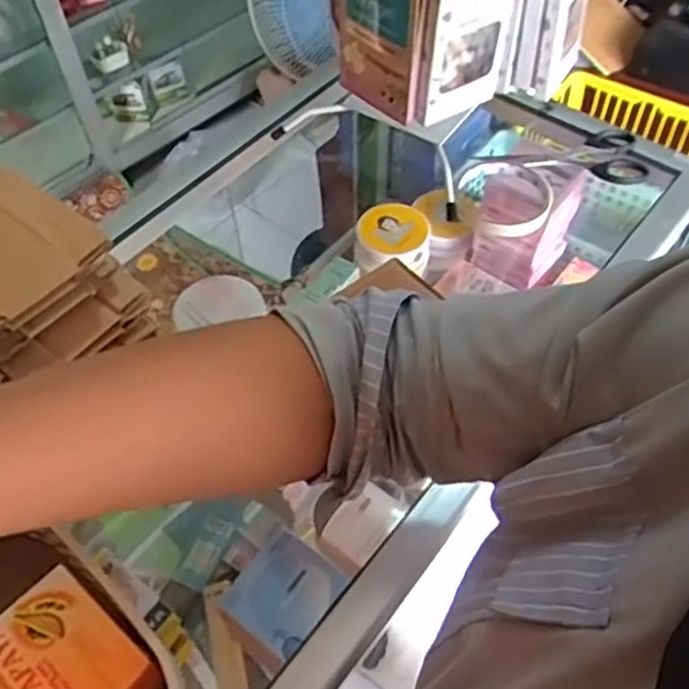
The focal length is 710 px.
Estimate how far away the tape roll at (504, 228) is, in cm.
61.2
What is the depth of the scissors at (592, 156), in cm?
64.4
